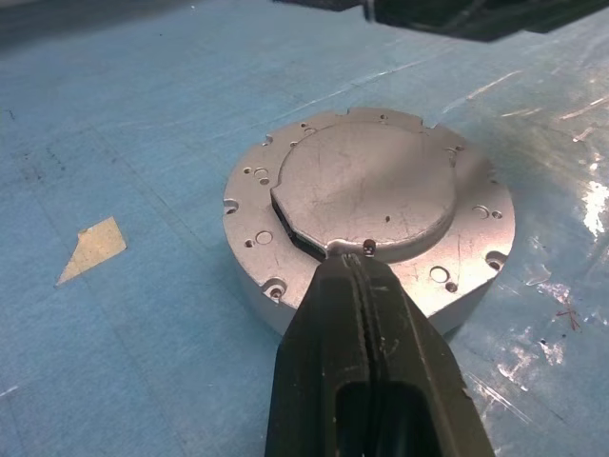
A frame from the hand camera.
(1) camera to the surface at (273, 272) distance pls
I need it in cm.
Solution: 11.5 cm
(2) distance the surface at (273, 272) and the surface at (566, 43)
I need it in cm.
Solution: 33.3 cm
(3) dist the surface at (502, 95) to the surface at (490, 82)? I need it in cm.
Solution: 2.0 cm
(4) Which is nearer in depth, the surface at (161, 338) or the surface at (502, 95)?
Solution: The surface at (161, 338)
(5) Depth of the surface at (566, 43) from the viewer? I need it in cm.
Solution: 30.0 cm
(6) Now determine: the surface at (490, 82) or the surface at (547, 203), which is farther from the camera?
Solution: The surface at (490, 82)
